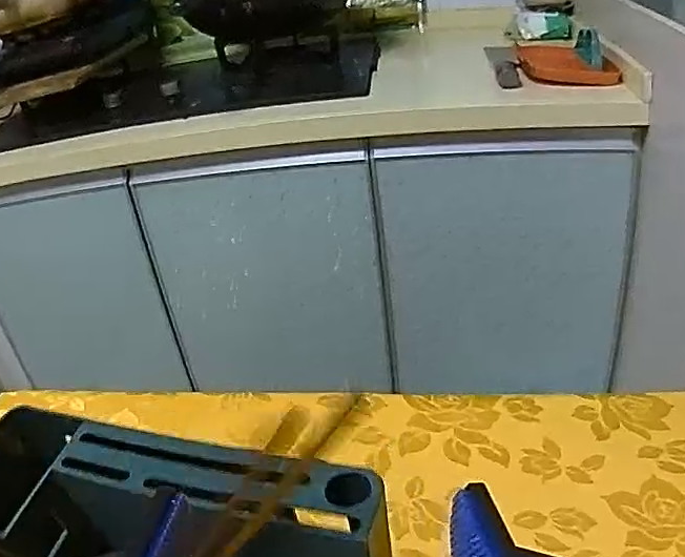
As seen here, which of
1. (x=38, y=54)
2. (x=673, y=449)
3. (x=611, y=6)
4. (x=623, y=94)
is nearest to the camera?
(x=673, y=449)

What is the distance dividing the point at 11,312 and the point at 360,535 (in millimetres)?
1077

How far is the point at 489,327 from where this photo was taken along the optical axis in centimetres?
102.1

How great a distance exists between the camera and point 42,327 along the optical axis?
43.81 inches

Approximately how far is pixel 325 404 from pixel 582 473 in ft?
0.70

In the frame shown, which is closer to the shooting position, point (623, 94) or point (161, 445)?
point (161, 445)

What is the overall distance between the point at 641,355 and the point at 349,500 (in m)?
0.78

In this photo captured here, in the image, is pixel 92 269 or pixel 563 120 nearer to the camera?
pixel 563 120

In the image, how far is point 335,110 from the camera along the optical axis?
2.854 ft

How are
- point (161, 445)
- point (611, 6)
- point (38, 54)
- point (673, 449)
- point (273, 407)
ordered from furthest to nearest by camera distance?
point (38, 54), point (611, 6), point (273, 407), point (673, 449), point (161, 445)

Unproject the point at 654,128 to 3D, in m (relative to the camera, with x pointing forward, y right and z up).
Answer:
(0.783, 0.416, 0.208)

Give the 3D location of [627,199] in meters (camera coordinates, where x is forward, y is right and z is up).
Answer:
(0.873, 0.413, 0.122)

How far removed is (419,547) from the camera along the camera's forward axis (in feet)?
1.30

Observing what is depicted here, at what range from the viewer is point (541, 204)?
894 millimetres

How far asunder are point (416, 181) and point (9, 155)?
0.66 metres

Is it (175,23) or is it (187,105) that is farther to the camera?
(175,23)

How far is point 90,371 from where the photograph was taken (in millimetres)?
1158

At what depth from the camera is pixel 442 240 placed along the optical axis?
0.94 meters

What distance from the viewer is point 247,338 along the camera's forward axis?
3.532ft

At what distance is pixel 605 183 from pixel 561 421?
50.5cm

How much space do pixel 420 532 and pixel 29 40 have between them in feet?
3.54

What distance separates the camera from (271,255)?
98.6 centimetres

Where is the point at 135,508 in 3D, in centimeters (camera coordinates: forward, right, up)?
(26.5, -9.3, -10.1)
